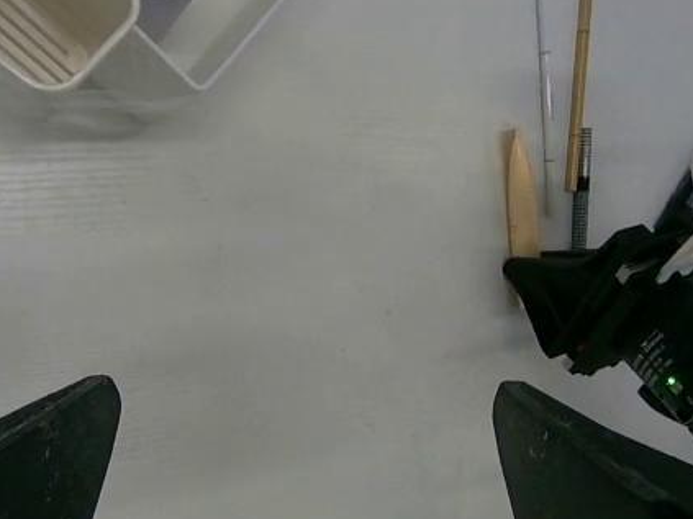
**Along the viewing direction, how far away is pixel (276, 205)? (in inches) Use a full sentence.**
The estimated depth of pixel (276, 205) from the camera is 14.5 inches.

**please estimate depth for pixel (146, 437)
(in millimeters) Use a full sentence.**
Looking through the camera, pixel (146, 437) is about 338 millimeters away.

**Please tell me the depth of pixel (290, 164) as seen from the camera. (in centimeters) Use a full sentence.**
Relative to the camera, pixel (290, 164) sits at a depth of 37.1 centimeters.

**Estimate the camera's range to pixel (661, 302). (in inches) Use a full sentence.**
The depth of pixel (661, 302) is 13.5 inches.

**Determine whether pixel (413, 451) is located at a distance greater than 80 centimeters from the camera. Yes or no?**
no

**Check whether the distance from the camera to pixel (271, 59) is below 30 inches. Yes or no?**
yes

